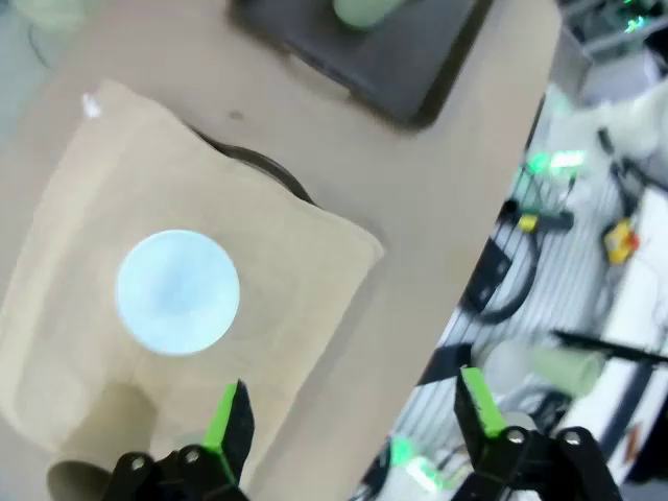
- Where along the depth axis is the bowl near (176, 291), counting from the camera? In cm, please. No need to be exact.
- Close to 32 centimetres.
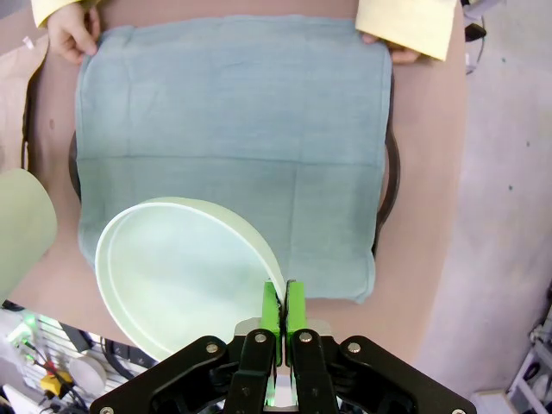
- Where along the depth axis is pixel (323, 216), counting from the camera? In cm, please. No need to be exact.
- Close to 37 centimetres.
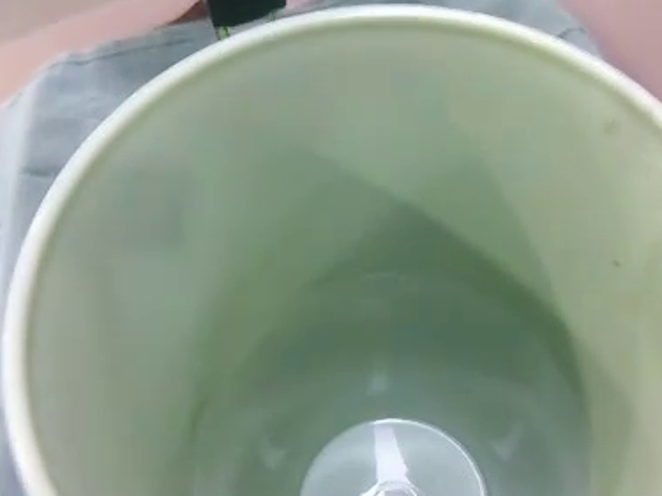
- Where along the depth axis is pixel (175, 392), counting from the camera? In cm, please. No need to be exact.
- Close to 12 centimetres.
